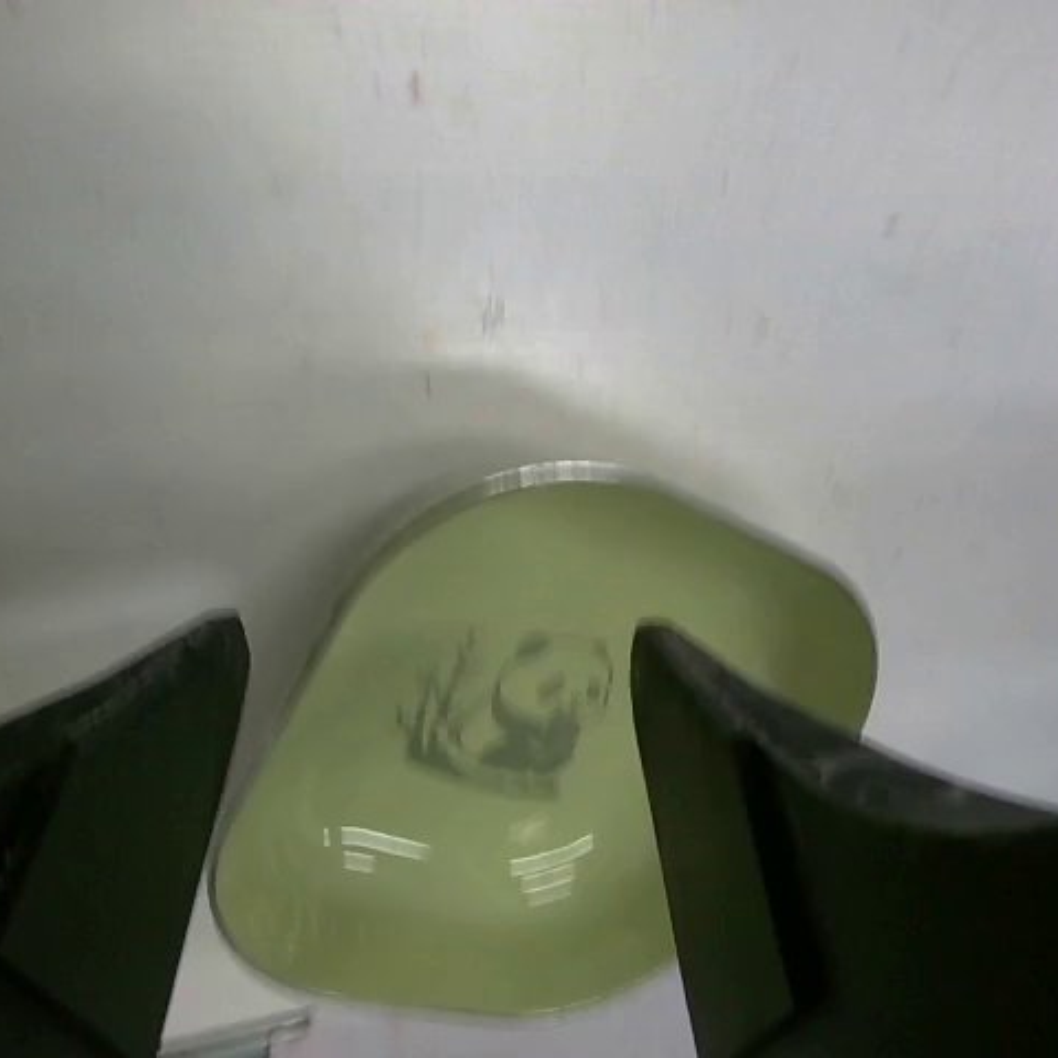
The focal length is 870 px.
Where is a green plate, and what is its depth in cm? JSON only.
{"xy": [441, 838], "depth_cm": 23.5}
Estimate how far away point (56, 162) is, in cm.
14.6
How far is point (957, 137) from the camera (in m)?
0.196
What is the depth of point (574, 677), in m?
0.229
